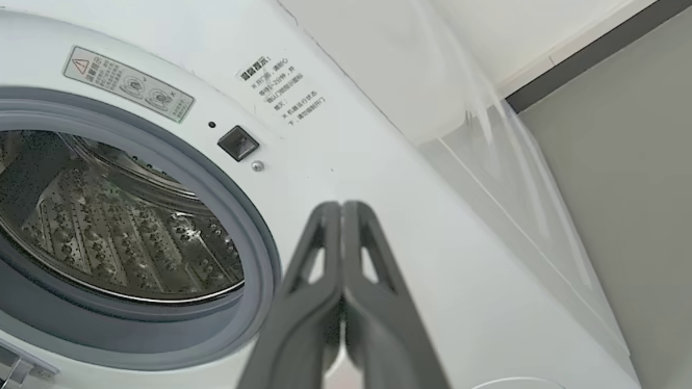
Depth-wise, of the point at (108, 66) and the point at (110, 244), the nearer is the point at (108, 66).
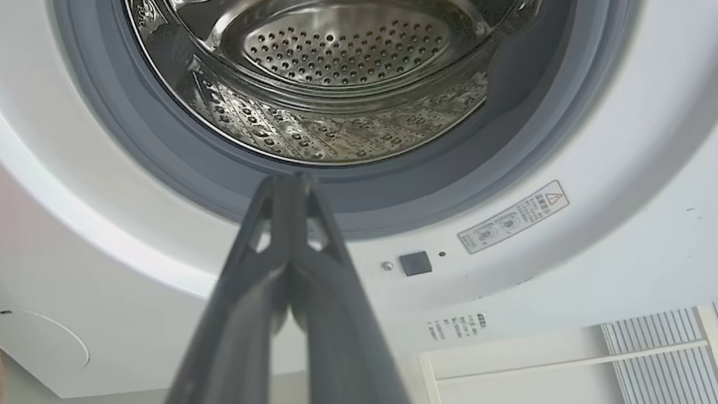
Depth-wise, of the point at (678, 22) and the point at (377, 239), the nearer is the point at (678, 22).
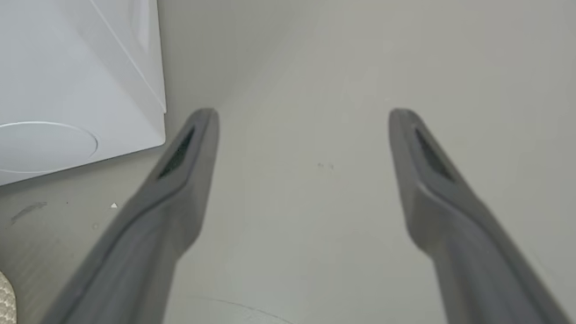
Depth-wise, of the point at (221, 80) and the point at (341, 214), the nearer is the point at (341, 214).
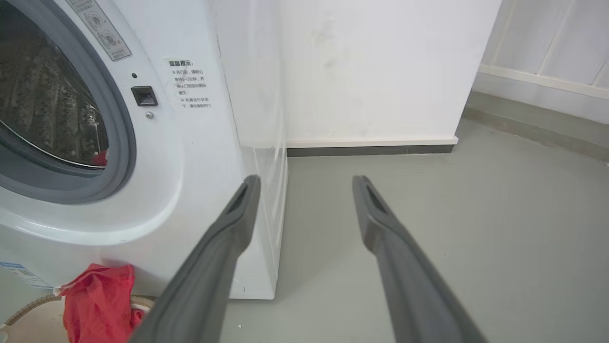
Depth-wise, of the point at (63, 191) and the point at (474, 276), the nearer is the point at (63, 191).
